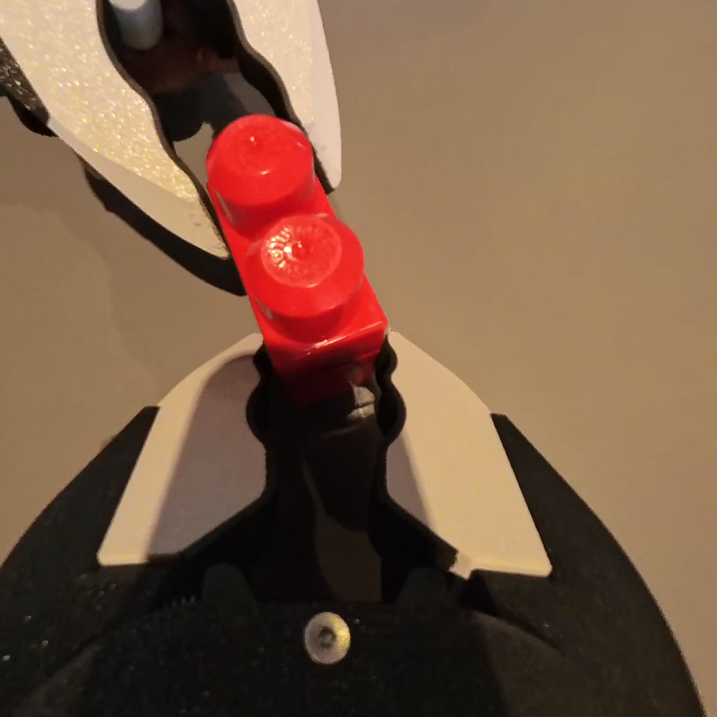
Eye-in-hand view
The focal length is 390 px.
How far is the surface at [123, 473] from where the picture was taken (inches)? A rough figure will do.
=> 3 in
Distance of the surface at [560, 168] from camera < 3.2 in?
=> no
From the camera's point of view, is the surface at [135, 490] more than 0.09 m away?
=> no
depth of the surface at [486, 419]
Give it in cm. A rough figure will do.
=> 10 cm
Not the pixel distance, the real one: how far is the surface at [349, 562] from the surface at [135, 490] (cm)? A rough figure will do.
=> 9 cm
